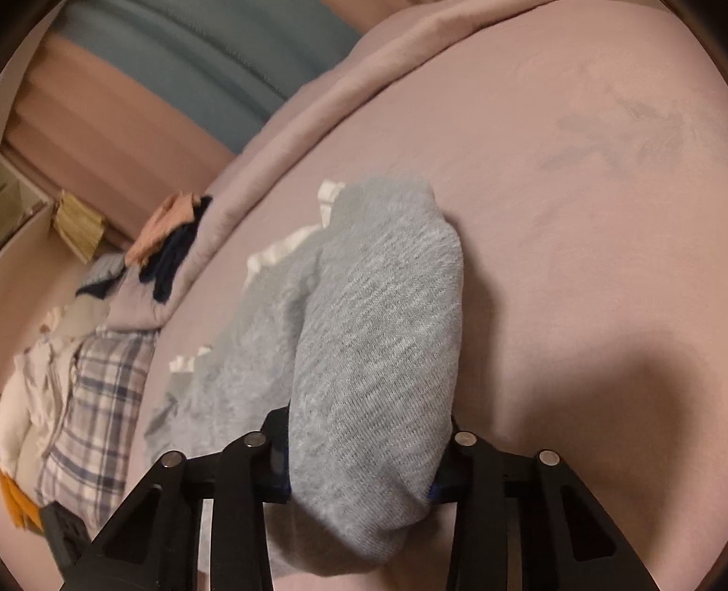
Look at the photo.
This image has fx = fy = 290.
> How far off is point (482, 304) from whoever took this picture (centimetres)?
11.9 cm
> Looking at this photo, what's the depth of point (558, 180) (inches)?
4.7 in
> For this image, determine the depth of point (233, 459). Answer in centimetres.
6.5 cm
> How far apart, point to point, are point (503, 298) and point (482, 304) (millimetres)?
10 mm
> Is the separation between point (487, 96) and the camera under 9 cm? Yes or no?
no
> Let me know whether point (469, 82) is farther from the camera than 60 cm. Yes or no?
no
